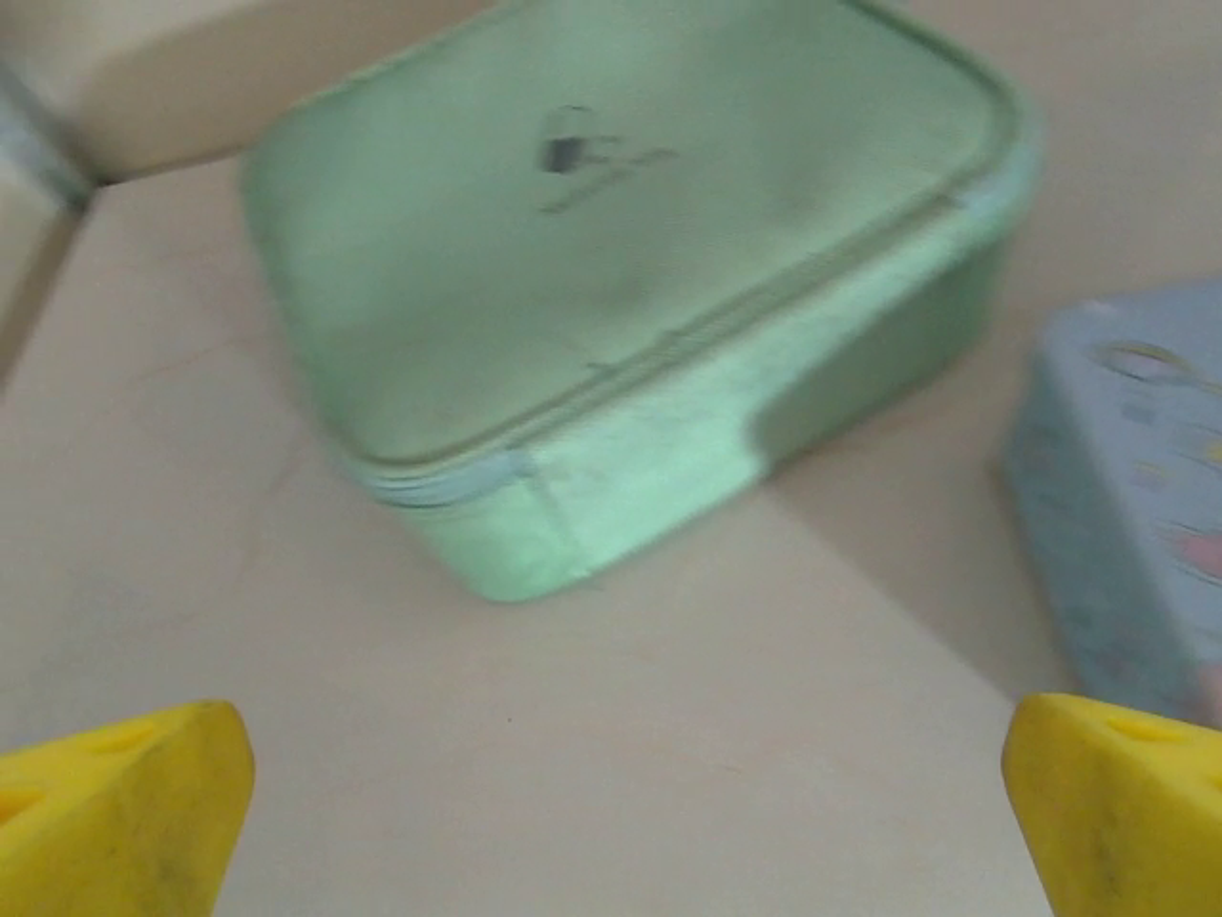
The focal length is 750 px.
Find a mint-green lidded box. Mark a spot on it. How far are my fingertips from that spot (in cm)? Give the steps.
Where the fingertips would meet: at (625, 732), depth: about 9.3 cm
Mint-green lidded box: at (629, 268), depth: about 24.1 cm
Ahead = object depth - fingertip depth = 24.1 - 9.3 = 14.8 cm
Right of the fingertips: about 0.4 cm
Down from the fingertips: about -9.4 cm
Straight-line distance = sqrt(ahead^2 + right^2 + down^2) = sqrt(14.8^2 + 0.4^2 + (-9.4)^2) = 17.5 cm
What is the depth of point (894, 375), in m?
0.28
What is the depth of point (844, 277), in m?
0.23
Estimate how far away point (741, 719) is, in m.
0.25
